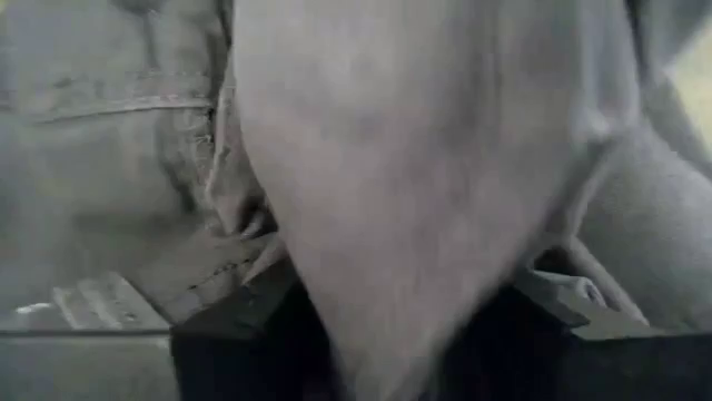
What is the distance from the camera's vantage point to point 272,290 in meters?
0.072

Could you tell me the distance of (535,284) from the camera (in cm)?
7.4

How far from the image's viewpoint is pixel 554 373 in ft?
0.199

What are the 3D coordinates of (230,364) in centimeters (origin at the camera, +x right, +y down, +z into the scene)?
(-1.6, 2.1, 4.6)

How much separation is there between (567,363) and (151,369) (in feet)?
0.194

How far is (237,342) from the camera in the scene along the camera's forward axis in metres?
0.052

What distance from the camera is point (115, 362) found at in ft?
0.109

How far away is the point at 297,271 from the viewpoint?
80mm

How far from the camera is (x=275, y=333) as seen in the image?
0.205 ft

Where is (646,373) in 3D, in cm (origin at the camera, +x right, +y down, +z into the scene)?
(3.6, 2.1, 4.3)

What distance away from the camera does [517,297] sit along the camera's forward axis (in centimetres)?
7.1

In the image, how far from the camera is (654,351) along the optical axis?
42 mm

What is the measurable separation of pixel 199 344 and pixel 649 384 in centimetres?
5.4

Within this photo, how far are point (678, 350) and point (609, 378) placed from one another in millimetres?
12

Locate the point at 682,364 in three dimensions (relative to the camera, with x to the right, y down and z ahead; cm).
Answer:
(3.6, 1.8, 3.9)
